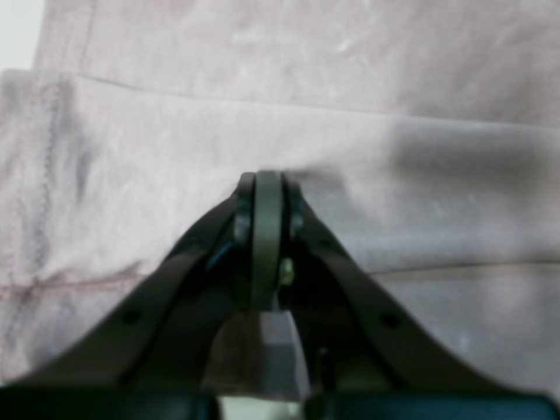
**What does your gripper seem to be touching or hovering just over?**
Greyish fabric

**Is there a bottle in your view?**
No, there is no bottle in view.

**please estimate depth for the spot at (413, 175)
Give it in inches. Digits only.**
5.8

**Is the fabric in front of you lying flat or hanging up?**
It is lying mostly flat, with some layers and creases.

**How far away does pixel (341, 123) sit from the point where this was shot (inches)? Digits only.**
5.6

